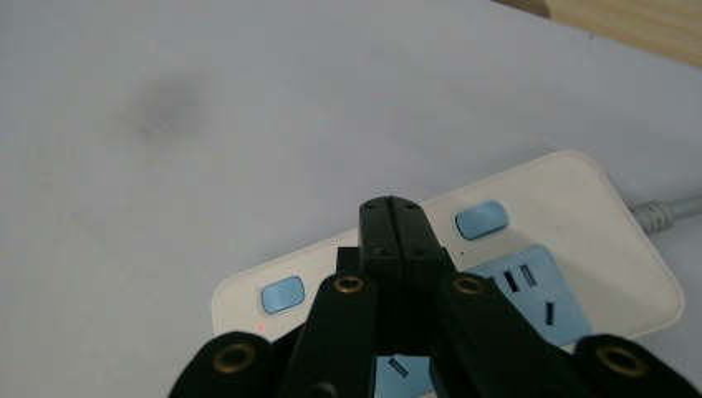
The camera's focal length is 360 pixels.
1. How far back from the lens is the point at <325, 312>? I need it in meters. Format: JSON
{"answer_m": 0.063}
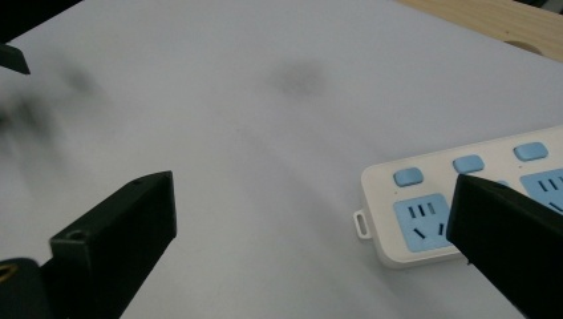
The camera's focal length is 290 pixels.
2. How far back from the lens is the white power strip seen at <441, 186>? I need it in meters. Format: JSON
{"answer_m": 0.194}
